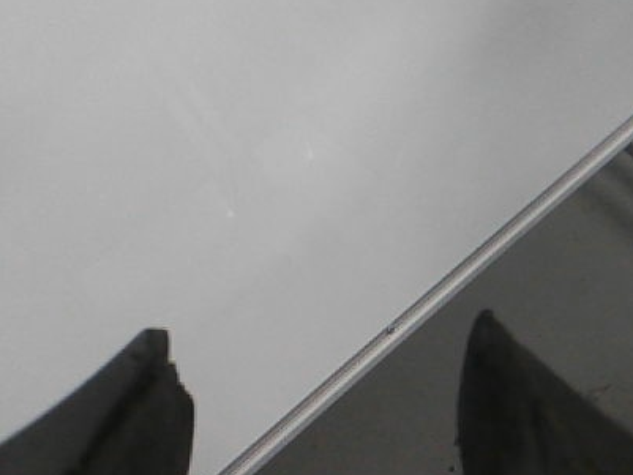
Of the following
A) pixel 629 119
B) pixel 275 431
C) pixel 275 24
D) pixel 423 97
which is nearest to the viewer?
pixel 275 24

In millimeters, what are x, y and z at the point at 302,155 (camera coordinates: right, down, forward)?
(-7, -40, 376)

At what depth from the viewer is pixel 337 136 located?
0.38m

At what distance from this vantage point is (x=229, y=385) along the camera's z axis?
41.0 cm

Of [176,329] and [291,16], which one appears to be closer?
[291,16]

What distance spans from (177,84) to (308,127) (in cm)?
7.2

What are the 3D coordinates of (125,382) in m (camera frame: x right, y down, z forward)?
(-0.025, 0.019, 0.101)

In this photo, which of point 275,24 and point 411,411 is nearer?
point 275,24

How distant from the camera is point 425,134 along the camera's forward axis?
0.42 meters

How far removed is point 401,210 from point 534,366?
0.33 metres

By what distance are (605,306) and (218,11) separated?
3.353 feet

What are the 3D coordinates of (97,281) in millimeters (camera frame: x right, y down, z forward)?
(-96, 19, 343)

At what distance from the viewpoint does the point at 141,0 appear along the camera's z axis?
1.001 ft

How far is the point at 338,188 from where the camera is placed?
15.64 inches

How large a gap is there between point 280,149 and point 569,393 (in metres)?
0.28

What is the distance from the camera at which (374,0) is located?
36.5cm

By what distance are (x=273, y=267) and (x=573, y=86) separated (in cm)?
22.2

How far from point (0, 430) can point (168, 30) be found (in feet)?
0.61

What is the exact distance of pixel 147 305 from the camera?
36.2 centimetres

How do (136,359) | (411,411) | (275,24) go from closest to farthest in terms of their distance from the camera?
1. (136,359)
2. (275,24)
3. (411,411)

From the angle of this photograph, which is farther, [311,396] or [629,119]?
[629,119]

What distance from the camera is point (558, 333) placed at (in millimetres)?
1183

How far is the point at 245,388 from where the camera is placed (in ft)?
1.37
